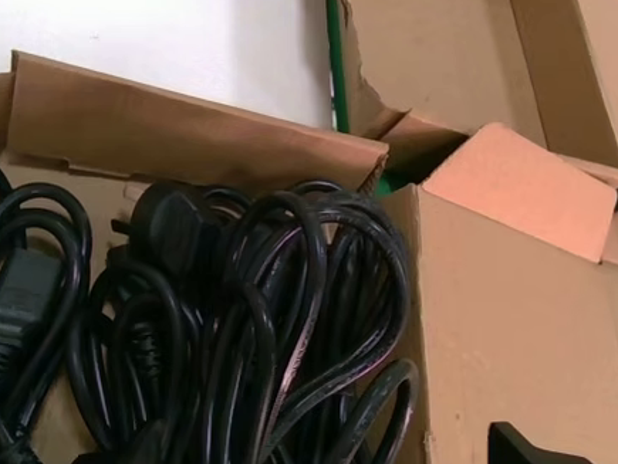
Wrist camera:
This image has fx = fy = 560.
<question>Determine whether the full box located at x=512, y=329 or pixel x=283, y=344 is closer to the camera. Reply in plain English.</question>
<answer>When the full box located at x=512, y=329 and pixel x=283, y=344 are compared by distance to the camera, the closer is pixel x=283, y=344.</answer>
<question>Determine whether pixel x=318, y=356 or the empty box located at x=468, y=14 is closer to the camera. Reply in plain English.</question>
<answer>When pixel x=318, y=356 and the empty box located at x=468, y=14 are compared by distance to the camera, the closer is pixel x=318, y=356.</answer>
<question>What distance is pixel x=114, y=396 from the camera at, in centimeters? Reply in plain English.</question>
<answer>The distance from the camera to pixel x=114, y=396 is 21.5 centimeters.</answer>
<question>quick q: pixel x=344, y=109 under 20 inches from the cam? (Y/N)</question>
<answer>Y.</answer>
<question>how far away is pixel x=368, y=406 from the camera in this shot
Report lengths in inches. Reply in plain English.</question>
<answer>Measured from the camera, pixel x=368, y=406 is 7.2 inches away.</answer>
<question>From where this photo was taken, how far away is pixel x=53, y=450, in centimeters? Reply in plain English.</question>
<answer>Relative to the camera, pixel x=53, y=450 sits at a depth of 21.6 centimeters.</answer>
